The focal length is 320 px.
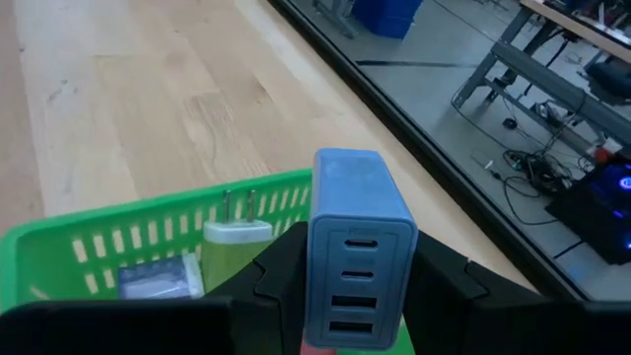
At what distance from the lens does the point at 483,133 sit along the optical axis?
2.27 m

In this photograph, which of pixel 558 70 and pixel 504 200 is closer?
pixel 504 200

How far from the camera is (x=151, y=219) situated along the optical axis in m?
0.14

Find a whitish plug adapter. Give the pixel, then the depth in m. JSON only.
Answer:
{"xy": [235, 237], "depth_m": 0.152}

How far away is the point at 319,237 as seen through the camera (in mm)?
84

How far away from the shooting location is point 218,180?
237 mm

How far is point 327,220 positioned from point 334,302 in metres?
0.03

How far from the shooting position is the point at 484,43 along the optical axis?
3773 millimetres

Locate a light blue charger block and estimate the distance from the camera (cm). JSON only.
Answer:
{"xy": [357, 242], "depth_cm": 8.4}

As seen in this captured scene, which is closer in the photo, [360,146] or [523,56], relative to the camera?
[360,146]

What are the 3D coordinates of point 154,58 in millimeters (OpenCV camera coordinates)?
(-160, -121, 314)

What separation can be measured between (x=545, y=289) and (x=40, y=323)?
1.055ft

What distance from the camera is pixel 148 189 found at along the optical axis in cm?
21.3

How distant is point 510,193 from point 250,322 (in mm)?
2133

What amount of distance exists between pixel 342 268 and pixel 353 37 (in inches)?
119.28

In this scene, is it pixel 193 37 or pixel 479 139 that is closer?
pixel 193 37

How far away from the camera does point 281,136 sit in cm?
29.4

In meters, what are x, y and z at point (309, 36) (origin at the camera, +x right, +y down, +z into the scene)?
(-0.011, -0.201, 0.445)

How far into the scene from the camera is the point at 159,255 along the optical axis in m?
0.16
